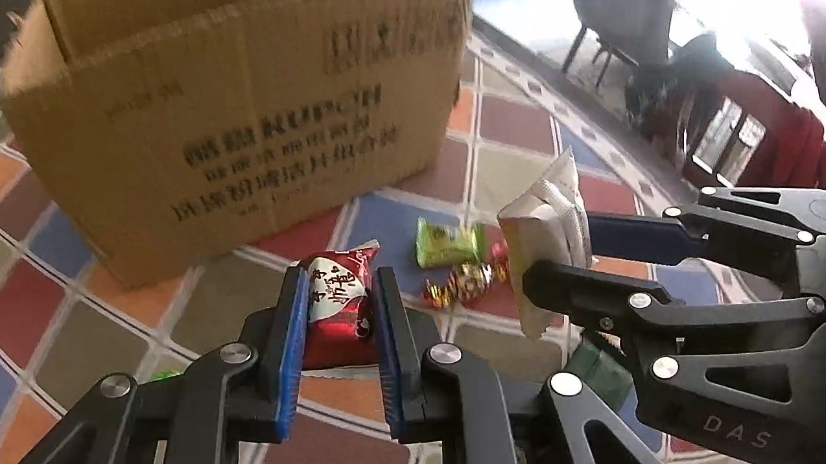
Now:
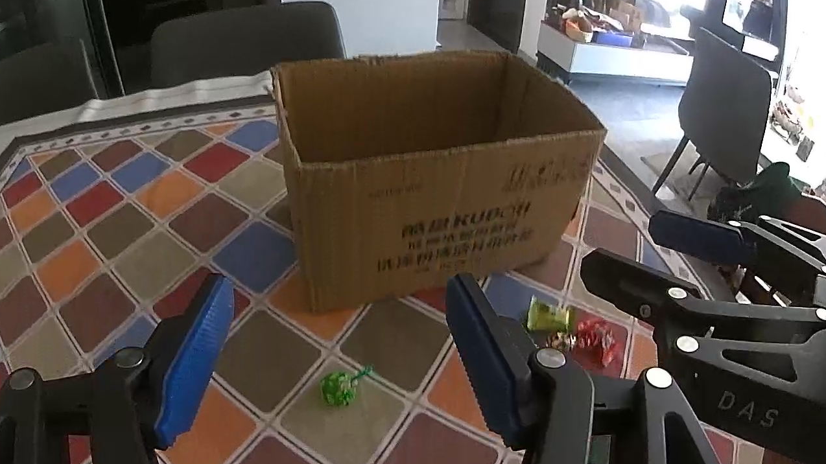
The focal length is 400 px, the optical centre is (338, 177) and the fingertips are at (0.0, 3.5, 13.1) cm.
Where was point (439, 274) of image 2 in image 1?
[276, 211]
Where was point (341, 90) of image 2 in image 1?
[122, 6]
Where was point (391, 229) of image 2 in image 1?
[167, 157]
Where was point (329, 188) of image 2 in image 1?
[43, 114]
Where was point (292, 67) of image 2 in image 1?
out of view
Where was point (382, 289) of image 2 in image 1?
[199, 244]
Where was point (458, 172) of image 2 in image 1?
[233, 51]
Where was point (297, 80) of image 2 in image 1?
[69, 4]
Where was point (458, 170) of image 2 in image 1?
[234, 49]
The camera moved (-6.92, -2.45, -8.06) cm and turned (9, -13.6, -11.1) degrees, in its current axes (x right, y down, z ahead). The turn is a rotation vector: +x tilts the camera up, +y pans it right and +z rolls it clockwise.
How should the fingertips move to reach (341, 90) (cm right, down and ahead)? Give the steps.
In image 1: (122, 6)
Lens distortion: too large to triangulate
Depth ~ 34.6 cm
Right of the camera ~ 0.3 cm
Down from the camera ~ -7.7 cm
Offset = (right, down, depth) - fingertips = (0.3, -7.7, 34.6) - (0.0, 3.5, 13.1) = (0.3, -11.2, 21.5) cm
Between the fingers? no
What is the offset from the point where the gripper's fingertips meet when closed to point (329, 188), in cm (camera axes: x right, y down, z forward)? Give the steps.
In image 1: (43, 114)
Lens distortion: too large to triangulate
Depth ~ 22.5 cm
Right of the camera = (x - centre x) * depth / focal length = (329 - 338) * 22.5 / 400 = -0.5 cm
Down from the camera = (y - centre y) * depth / focal length = (188 - 177) * 22.5 / 400 = 0.6 cm
Offset = (right, down, depth) - fingertips = (-0.5, 0.6, 22.5) - (0.0, 3.5, 13.1) = (-0.5, -2.9, 9.4) cm
Between the fingers? no
